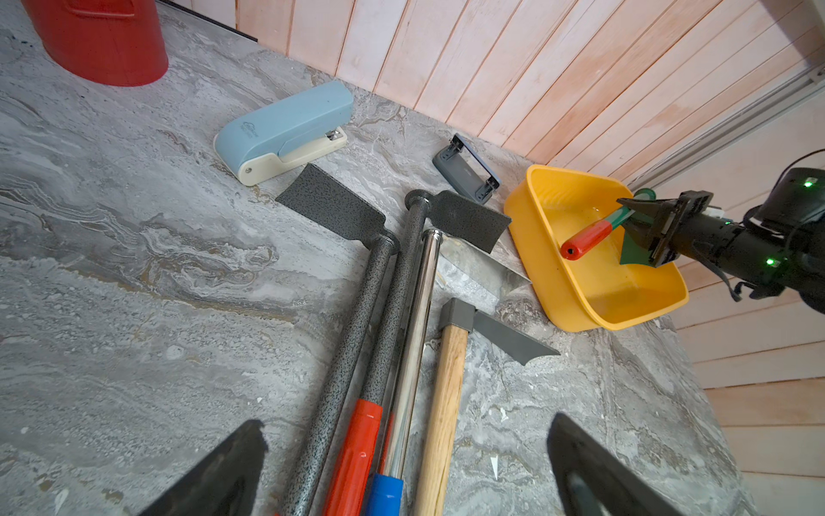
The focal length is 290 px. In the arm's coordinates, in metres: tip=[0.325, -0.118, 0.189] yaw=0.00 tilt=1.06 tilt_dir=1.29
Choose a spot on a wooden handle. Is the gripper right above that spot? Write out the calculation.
Wooden handle: pixel (433, 474)
Spot straight below the gripper: (316, 437)
Gap right in the image ≈ 0.101 m
Gap up in the image ≈ -0.025 m
Image right, in the arm's axes = (cos(yaw), sin(yaw)) = (cos(0.00), sin(0.00)) = (1.000, 0.000)
Image up, in the arm's axes = (-sin(yaw), cos(yaw)) = (0.000, 1.000)
Move = gap right × image right + gap up × image up = 0.101 × (1.000, 0.000) + (-0.025) × (0.000, 1.000) = (0.101, -0.025) m
Goal = tip + move = (0.325, -0.118) + (0.101, -0.025) = (0.426, -0.143) m
Distance to move = √(0.101² + (-0.025)²) = 0.104 m
Lined up (within 0.02 m)? 0.104 ≥ 0.02, so no
